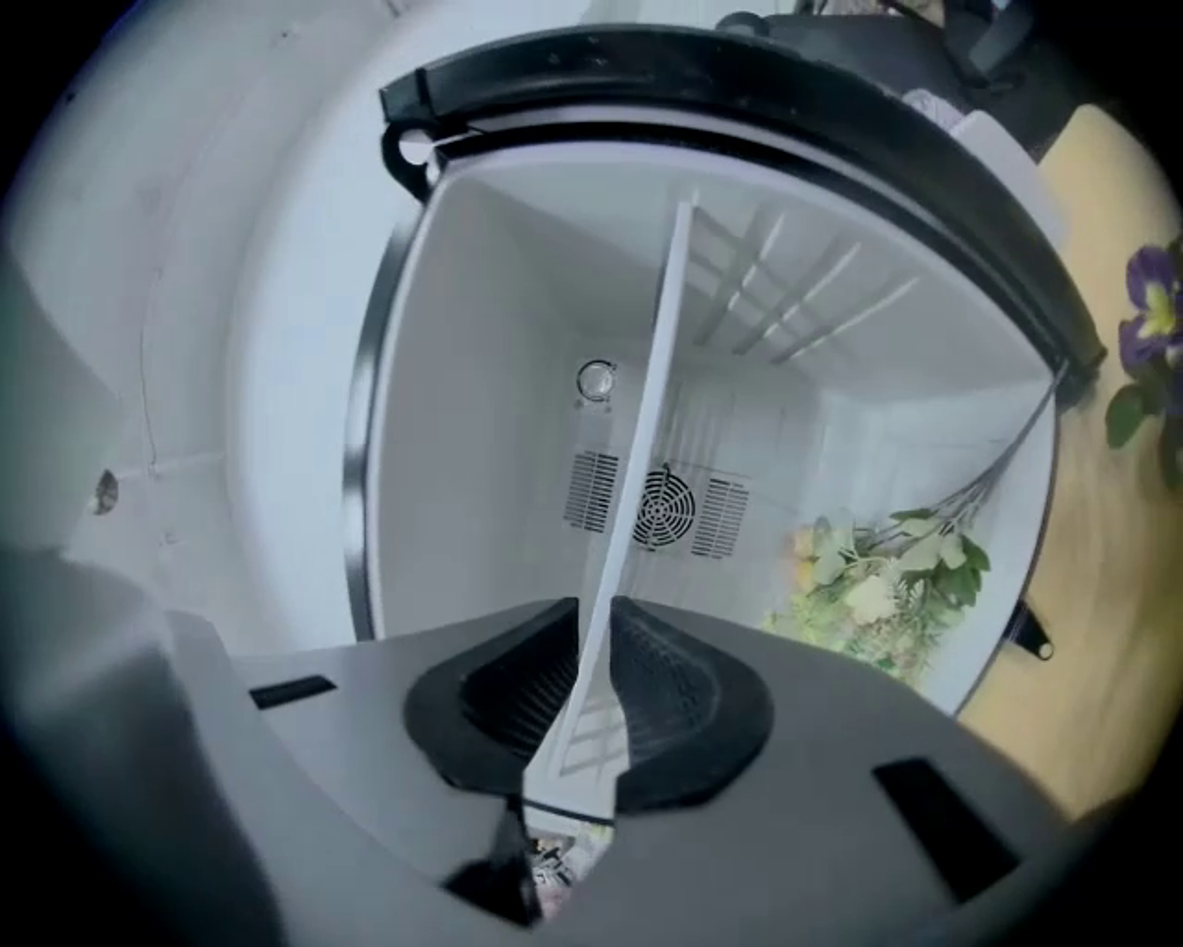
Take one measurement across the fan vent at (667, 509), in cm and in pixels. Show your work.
Actual span ≈ 7.8 cm
Endpoints: (659, 545), (676, 477)
Apparent span = √((676 − 659)² + (545 − 477)²) = 70 px
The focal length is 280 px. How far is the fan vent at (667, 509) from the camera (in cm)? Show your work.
Depth = focal length × actual span ÷ apparent span = 280 × 7.8 ÷ 70 = 31.2 cm
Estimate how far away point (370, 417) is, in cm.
10.4
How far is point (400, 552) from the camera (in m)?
0.12
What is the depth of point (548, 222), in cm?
12.2
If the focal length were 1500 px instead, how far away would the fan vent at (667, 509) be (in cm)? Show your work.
Depth = focal length × actual span ÷ apparent span = 1500 × 7.8 ÷ 70 = 167.1 cm
